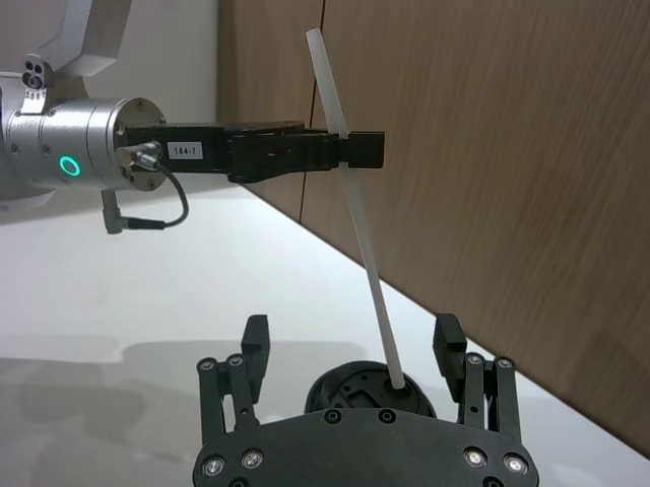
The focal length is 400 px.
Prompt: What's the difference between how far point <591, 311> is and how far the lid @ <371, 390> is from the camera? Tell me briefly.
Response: Roughly 11.8 cm farther from the camera.

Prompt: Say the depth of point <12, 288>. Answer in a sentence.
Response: That's 47.2 cm.

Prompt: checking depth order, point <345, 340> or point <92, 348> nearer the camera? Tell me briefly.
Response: Point <92, 348>, I think.

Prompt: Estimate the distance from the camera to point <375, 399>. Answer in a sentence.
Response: I'd estimate 26.4 cm.

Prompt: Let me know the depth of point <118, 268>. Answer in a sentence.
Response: That's 53.2 cm.

